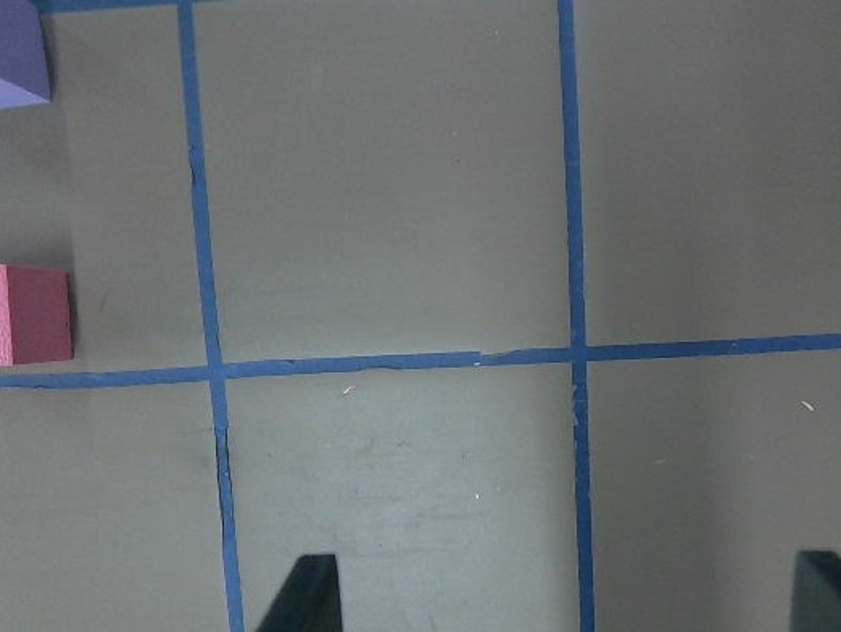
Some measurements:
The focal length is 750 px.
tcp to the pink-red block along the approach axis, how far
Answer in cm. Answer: 30.2 cm
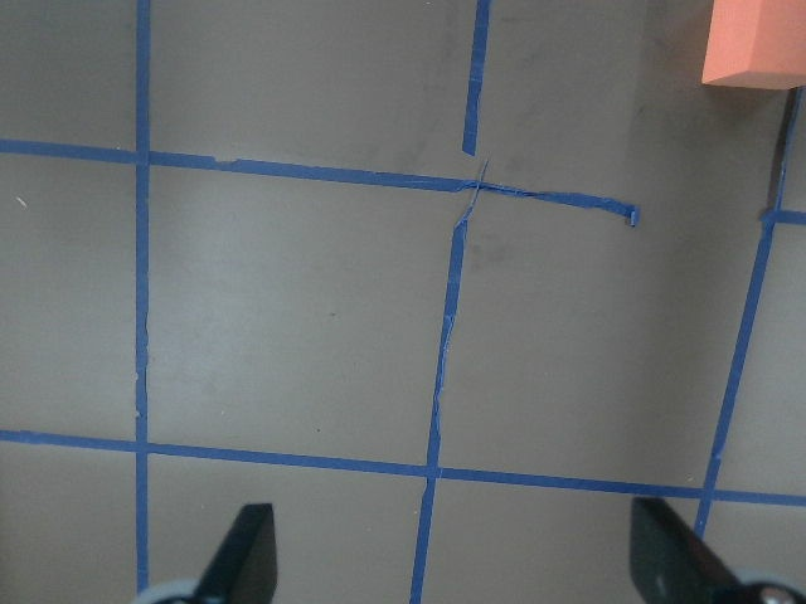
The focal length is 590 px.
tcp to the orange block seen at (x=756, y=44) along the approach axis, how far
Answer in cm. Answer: 23.6 cm
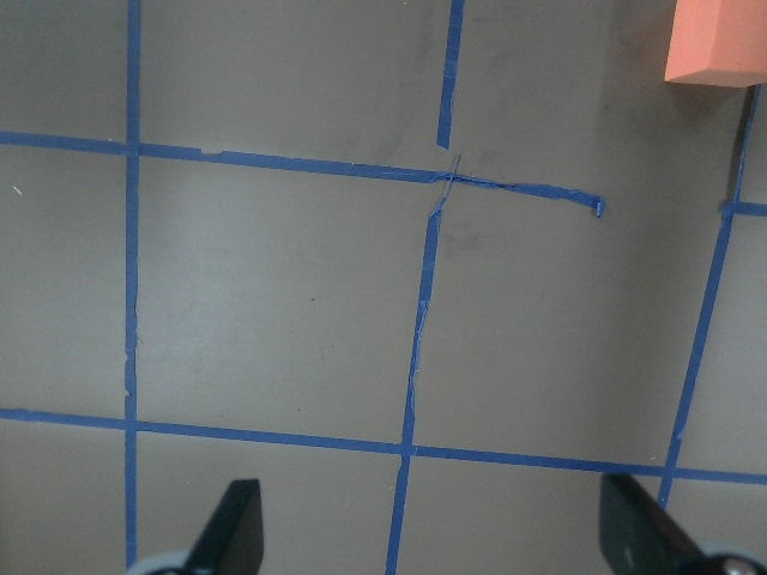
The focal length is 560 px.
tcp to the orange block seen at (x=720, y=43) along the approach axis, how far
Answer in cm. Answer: 23.6 cm
